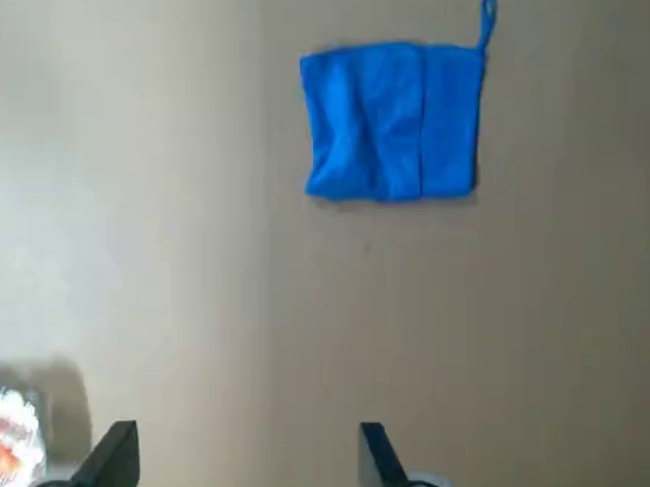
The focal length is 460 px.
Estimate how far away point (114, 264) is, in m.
0.519
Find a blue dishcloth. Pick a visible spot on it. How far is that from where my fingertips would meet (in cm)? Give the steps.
Where the fingertips would meet: at (251, 433), depth ~ 15.6 cm
Blue dishcloth: at (392, 108), depth ~ 44.5 cm
Forward = object depth - fingertip depth = 44.5 - 15.6 = 28.9 cm
Right of the fingertips ~ 12.1 cm
Down from the fingertips ~ -21.3 cm
Straight-line distance = sqrt(forward**2 + right**2 + down**2) = sqrt(28.9**2 + 12.1**2 + (-21.3)**2) = 37.9 cm
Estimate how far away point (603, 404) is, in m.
0.534
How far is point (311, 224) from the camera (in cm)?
49.4
